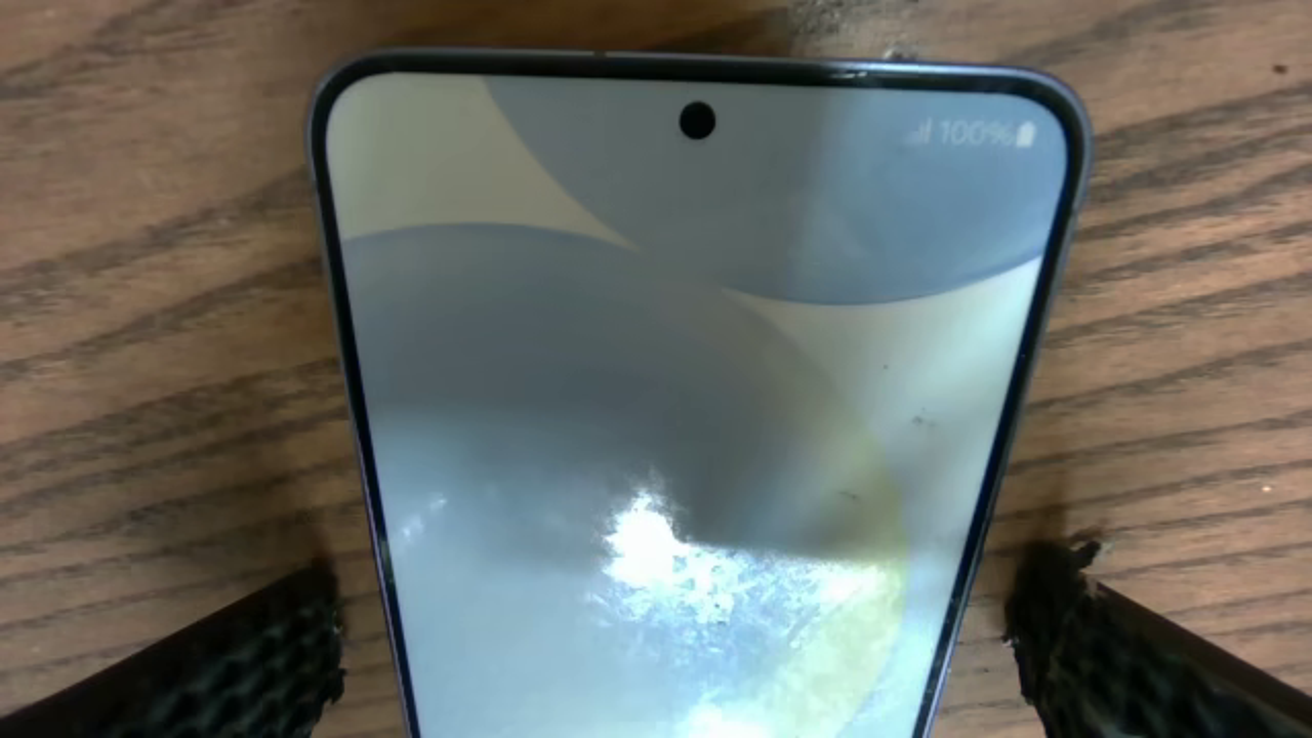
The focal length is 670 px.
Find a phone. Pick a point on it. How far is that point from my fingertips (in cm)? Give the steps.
Where the fingertips would meet: pixel (651, 606), depth: about 9.5 cm
Phone: pixel (693, 263), depth: about 6.8 cm
Forward = object depth - fingertip depth = 6.8 - 9.5 = -2.7 cm
Right of the fingertips: about 0.5 cm
Down from the fingertips: about -4.5 cm
Total distance = sqrt(forward^2 + right^2 + down^2) = sqrt((-2.7)^2 + 0.5^2 + (-4.5)^2) = 5.3 cm
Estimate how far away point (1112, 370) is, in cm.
8.2
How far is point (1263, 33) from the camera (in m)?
0.067
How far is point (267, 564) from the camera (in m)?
0.094
